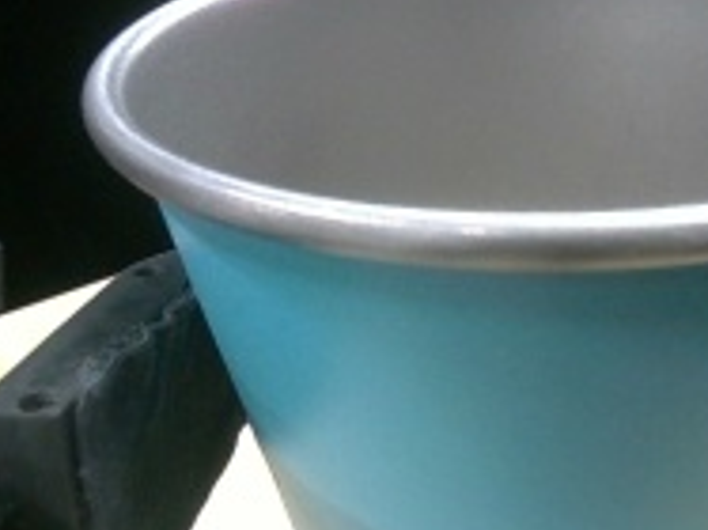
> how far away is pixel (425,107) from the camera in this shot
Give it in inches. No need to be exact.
5 inches
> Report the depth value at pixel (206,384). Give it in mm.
85 millimeters
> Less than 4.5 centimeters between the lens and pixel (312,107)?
No
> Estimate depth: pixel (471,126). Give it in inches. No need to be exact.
5 inches
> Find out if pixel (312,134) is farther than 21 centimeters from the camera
No
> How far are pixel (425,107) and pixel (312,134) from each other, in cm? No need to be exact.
2 centimeters
